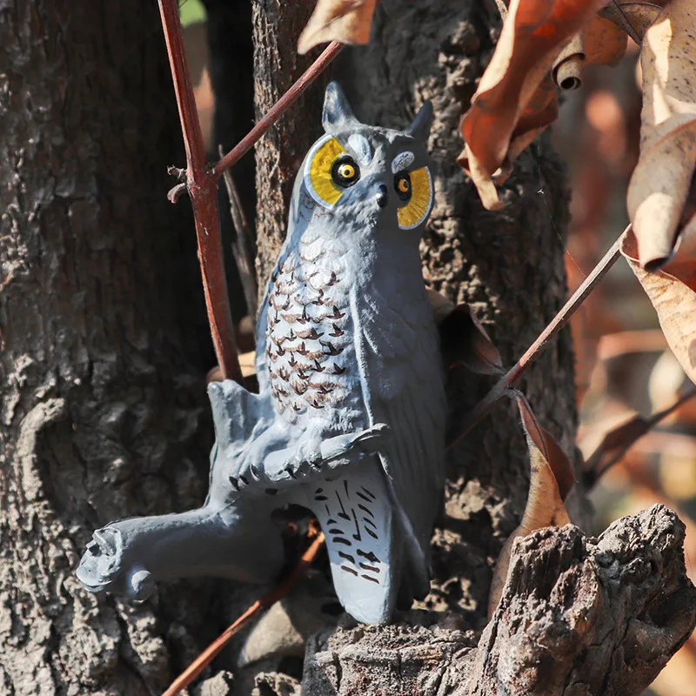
Q: Report the depth value at the owl figurine at (325, 396).
A: 54.3 cm or so.
Q: please estimate depth for the bare twig at (538, 344)
A: Estimated at 55.2 cm.
Q: distance camera the curled dry leaf at (540, 492)
A: It's 55.3 cm away.
Q: Estimate the true distance between the owl figurine at (325, 396) and the curled dry leaf at (540, 492).
A: My estimate is 8.7 cm.
Q: Quick one: depth of point (24, 86)?
A: It's about 61.8 cm away.
Q: So how far away from us is point (408, 187) in this picture?
A: 56.0 cm or so.
Q: Please report the distance between the lens and point (279, 411).
A: Around 56.4 cm.
